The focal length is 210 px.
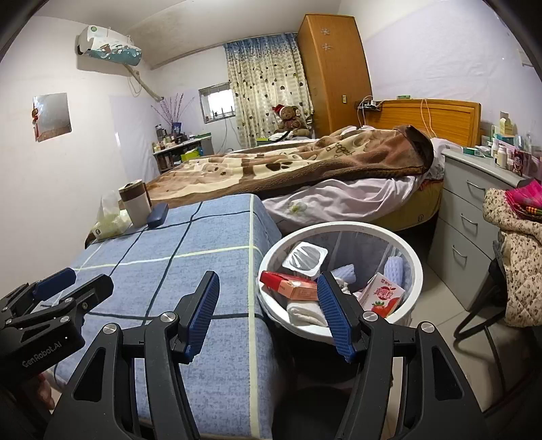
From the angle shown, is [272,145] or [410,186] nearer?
[410,186]

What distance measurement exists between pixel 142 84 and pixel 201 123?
3.448 ft

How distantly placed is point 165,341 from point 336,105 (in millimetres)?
2223

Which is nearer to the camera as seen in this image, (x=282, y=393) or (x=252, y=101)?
(x=282, y=393)

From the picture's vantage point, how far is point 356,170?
2.334 ft

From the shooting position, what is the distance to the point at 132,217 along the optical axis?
541 millimetres

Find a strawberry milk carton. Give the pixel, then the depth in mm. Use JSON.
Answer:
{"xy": [383, 294], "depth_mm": 224}

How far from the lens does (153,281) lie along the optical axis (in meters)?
0.32

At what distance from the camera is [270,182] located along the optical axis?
704 mm

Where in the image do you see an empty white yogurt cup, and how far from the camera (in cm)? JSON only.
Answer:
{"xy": [305, 258], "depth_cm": 33.5}

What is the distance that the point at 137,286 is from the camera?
306mm

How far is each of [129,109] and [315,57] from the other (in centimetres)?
210.9

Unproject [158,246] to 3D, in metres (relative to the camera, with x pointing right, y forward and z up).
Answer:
(-0.239, 0.420, -0.048)

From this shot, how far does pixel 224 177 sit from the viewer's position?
1.07m

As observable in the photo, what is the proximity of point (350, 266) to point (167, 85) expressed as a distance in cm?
316.4

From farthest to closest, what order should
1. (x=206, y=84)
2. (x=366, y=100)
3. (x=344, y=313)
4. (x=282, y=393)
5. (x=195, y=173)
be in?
(x=206, y=84)
(x=366, y=100)
(x=195, y=173)
(x=282, y=393)
(x=344, y=313)

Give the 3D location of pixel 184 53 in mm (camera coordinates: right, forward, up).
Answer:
(-1125, 1988, 2366)

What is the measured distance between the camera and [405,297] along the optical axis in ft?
0.72

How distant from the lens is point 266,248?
0.41 m
